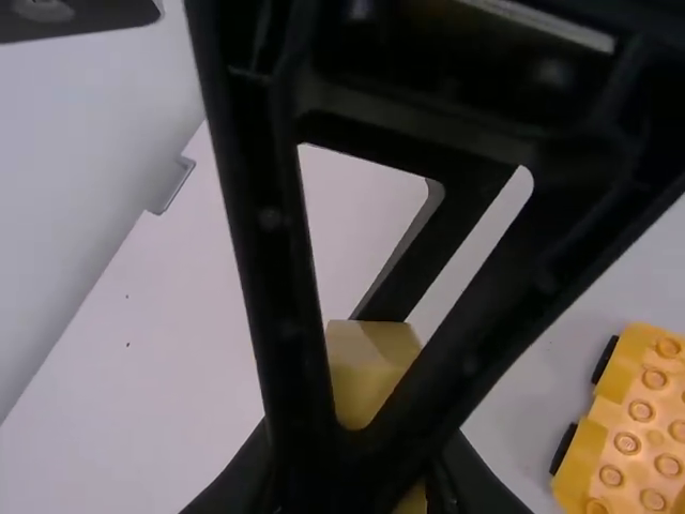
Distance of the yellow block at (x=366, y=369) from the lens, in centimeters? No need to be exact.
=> Its depth is about 7 centimeters.
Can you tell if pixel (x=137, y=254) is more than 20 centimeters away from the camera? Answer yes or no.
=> Yes.
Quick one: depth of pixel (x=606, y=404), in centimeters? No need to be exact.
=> I'd estimate 19 centimeters.
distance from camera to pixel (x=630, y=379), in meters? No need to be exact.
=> About 0.19 meters.
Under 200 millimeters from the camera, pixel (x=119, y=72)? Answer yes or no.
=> No.
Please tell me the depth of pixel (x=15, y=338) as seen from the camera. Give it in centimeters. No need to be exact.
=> It's 39 centimeters away.
